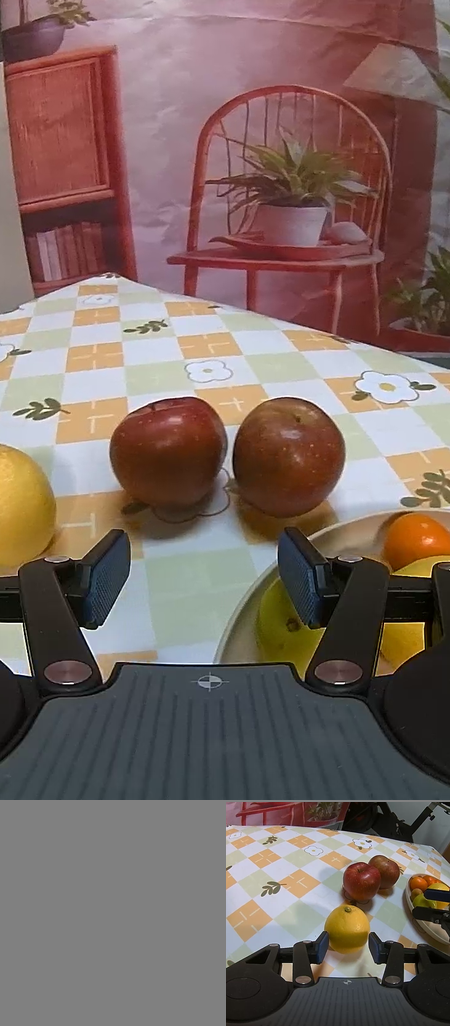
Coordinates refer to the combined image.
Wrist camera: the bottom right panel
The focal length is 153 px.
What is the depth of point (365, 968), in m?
0.187
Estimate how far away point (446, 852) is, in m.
0.770
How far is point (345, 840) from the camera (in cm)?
41.1
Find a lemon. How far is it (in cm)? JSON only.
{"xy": [347, 929], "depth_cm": 14.9}
